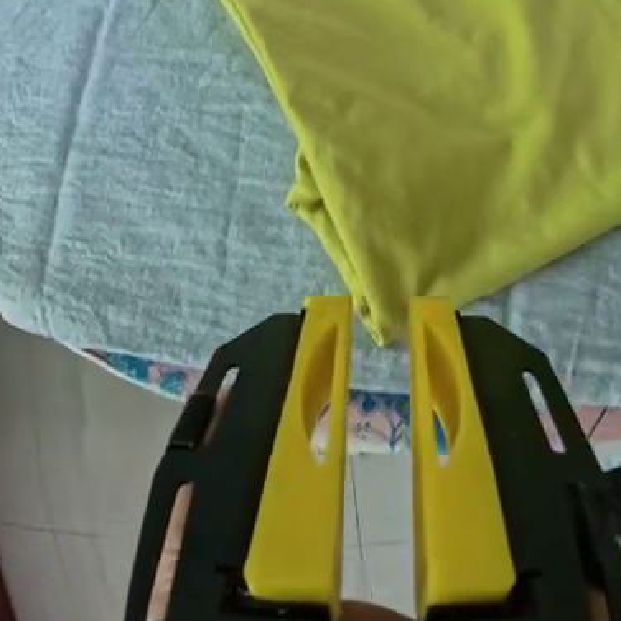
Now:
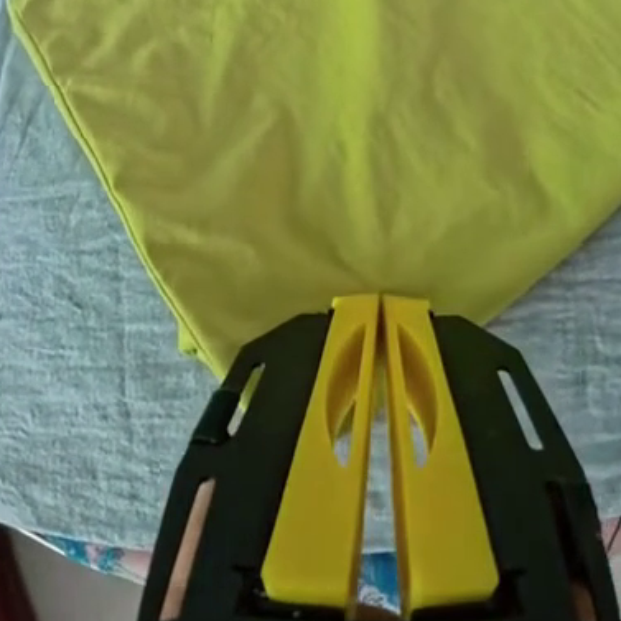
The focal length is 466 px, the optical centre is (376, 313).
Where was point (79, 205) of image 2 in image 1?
[209, 72]
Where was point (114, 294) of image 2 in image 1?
[232, 151]
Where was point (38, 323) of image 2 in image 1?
[147, 164]
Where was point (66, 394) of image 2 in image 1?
[165, 228]
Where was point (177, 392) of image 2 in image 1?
[276, 241]
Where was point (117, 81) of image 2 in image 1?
out of view
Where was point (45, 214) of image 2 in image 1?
[171, 74]
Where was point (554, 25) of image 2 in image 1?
out of view
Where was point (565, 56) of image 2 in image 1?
out of view
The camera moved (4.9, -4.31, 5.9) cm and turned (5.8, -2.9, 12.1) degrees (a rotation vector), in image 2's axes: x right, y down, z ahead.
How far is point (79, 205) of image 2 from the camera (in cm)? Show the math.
Same point in image 1: (209, 72)
Lens distortion: too large to triangulate
Depth by eye ≈ 23.7 cm
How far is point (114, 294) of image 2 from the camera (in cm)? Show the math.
Same point in image 1: (232, 151)
Lens distortion: too large to triangulate
Depth by eye ≈ 22.8 cm
